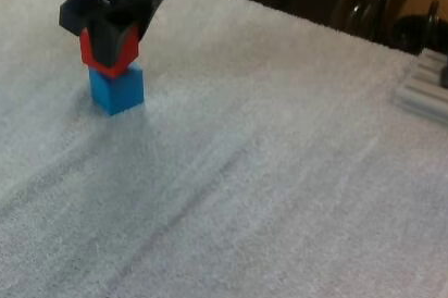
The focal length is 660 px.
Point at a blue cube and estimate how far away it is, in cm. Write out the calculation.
Pixel: (119, 94)
Endpoints: (92, 92), (143, 87)
Size in the image = sqrt((143 - 92)**2 + (92 - 87)**2) = 51 px
Physical size ~ 5.3 cm
Distance from the camera = focal length * physical size / size in the image = 660 * 5.3 / 51 = 68.6 cm
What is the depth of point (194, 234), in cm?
55.4
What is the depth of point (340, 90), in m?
0.667
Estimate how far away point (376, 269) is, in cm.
52.3
